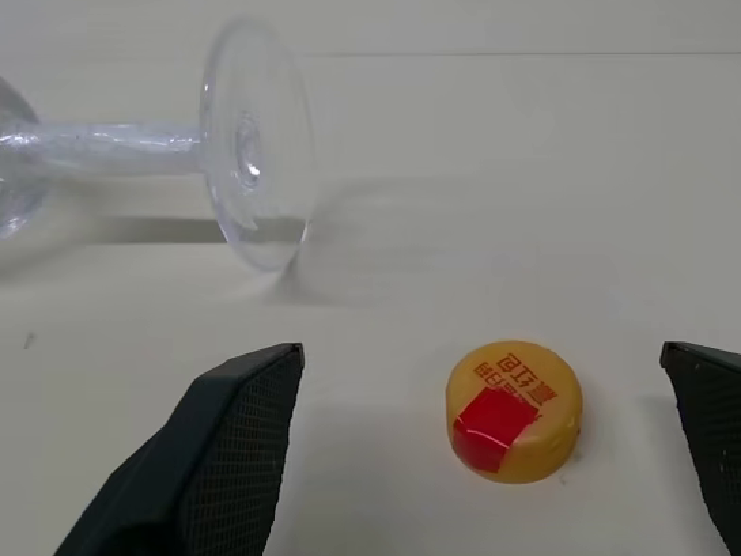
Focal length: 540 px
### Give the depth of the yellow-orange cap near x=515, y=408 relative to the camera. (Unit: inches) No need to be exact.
Somewhere near 4 inches.

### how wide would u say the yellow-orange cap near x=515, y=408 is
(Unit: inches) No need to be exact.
Something like 1 inch.

